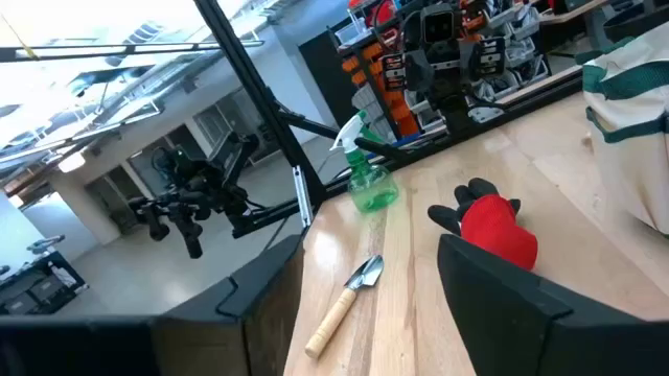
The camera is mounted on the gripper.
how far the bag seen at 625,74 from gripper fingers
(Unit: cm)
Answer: 26.2 centimetres
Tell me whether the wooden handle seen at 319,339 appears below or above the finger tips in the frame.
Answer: below
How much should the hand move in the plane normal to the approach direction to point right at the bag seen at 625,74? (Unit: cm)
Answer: right 20.0 centimetres; up 4.8 centimetres
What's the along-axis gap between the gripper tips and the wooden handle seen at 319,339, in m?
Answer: 0.189 metres
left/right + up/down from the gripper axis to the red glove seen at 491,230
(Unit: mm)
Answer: right 134 millimetres; down 90 millimetres
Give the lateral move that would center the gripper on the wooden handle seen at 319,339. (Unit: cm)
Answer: left 2.9 centimetres
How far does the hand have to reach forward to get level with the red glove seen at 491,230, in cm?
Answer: 18.4 centimetres
